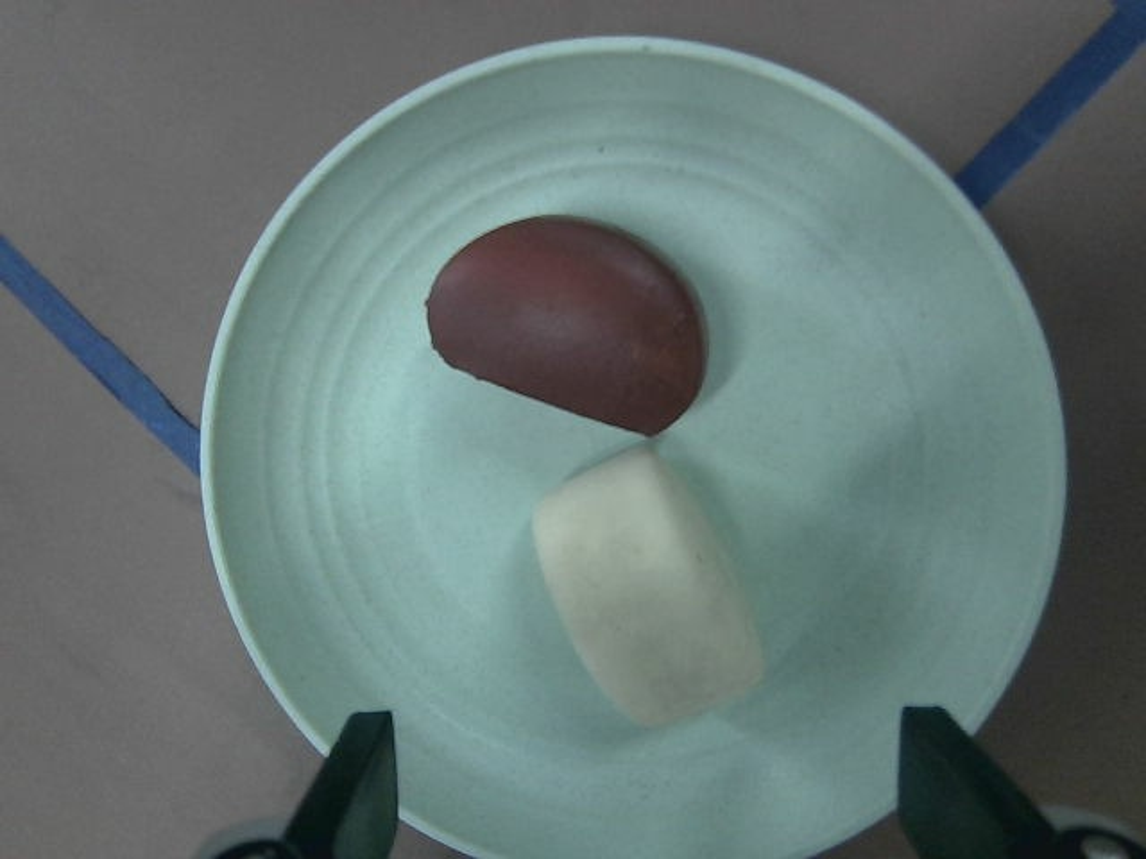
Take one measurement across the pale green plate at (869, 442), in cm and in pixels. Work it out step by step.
Actual size: about 19.8 cm
Edge pixels: (203, 448), (1062, 448)
Apparent size = 1062 - 203 = 859 px
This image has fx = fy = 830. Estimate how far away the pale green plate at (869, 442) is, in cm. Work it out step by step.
Distance = focal length * actual size / apparent size = 830 * 19.8 / 859 = 19.1 cm
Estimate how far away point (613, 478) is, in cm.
19.6
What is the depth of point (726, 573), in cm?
19.7
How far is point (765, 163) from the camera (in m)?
0.193
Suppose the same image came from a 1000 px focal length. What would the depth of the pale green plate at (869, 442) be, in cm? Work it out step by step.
Distance = focal length * actual size / apparent size = 1000 * 19.8 / 859 = 23.1 cm
